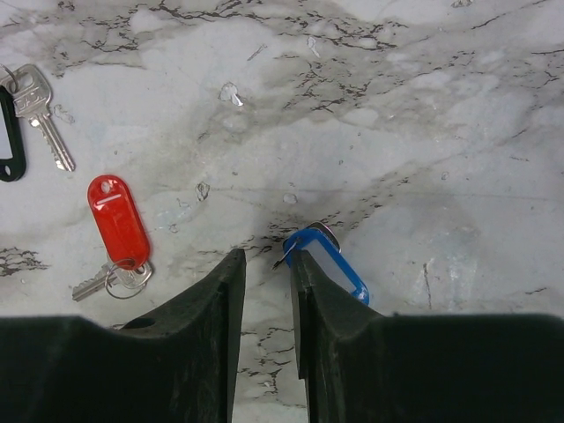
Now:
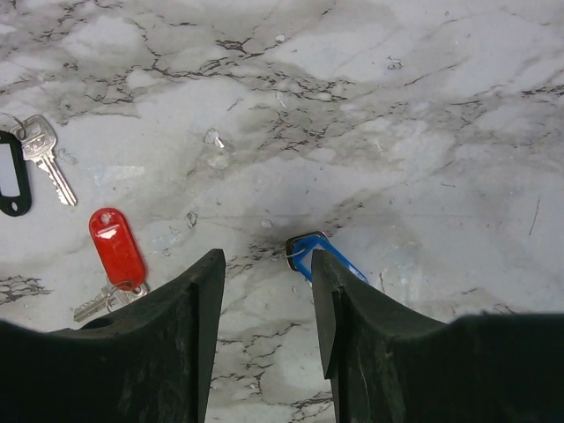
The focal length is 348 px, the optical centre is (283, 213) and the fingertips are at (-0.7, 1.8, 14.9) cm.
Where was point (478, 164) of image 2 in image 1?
[561, 132]
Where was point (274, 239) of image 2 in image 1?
[299, 217]
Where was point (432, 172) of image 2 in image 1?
[500, 141]
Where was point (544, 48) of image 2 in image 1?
out of view
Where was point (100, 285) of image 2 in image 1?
[101, 263]
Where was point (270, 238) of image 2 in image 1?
[293, 216]
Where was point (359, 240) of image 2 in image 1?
[402, 223]
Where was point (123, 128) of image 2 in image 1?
[126, 81]
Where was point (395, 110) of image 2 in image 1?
[457, 61]
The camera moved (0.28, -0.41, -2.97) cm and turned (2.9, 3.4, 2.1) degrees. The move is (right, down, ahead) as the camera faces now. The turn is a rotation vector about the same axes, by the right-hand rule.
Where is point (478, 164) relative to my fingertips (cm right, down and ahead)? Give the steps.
In image 1: (561, 132)
Lens distortion: small
Corrected for the turn = (561, 132) rotated by (-2.9, -3.4, -2.1) degrees = (523, 144)
Parallax in x = 523 − 478 = 45 px
Pixels from centre = 523 − 283 = 240 px
Depth = (focal length × move right − pixels from centre × move ahead) / parallax = (348 × 0.28 − 240 × (-2.97)) / 45 = (97.44 − (-712.8)) / 45 = 810.24 / 45 = 18.0 cm
Right of the camera = (x − centre x) × depth / focal length = (478 − 283) × 18.0 / 348 = 10.1 cm
Down from the camera = (y − centre y) × depth / focal length = (164 − 213) × 18.0 / 348 = -2.5 cm
From the fingertips = (right, down, depth) − fingertips = (10.1, -2.5, 18.0) − (-0.7, 1.8, 14.9) = (10.8, -4.3, 3.1) cm
Between the fingers? no
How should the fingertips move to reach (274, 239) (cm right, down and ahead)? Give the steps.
In image 1: (299, 217)
Lens distortion: small
Corrected for the turn = (299, 217) rotated by (-2.9, -3.4, -2.1) degrees = (279, 234)
Parallax in x = 279 − 274 = 5 px, too small to triangulate
Depth ≈ 18.8 cm
Right of the camera = (x − centre x) × depth / focal length = (274 − 283) × 18.8 / 348 = -0.5 cm
Down from the camera = (y − centre y) × depth / focal length = (239 − 213) × 18.8 / 348 = 1.4 cm
From the fingertips = (right, down, depth) − fingertips = (-0.5, 1.4, 18.8) − (-0.7, 1.8, 14.9) = (0.2, -0.4, 3.9) cm
Between the fingers? no
